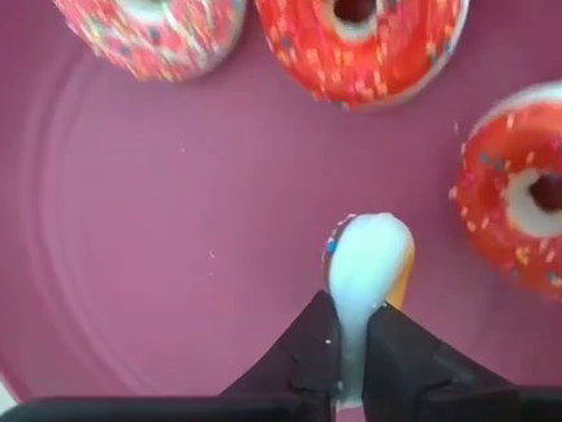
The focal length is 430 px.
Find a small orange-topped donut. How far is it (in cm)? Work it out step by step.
Location: (364, 51)
Edge pixels: (275, 54), (450, 54)
Apparent size = 450 − 275 = 175 px
Real size ≈ 4.1 cm
Distance = focal length × real size / apparent size = 430 × 4.1 / 175 = 10.1 cm
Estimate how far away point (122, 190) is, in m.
0.141
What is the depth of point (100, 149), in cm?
13.9
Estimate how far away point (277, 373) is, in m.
0.064
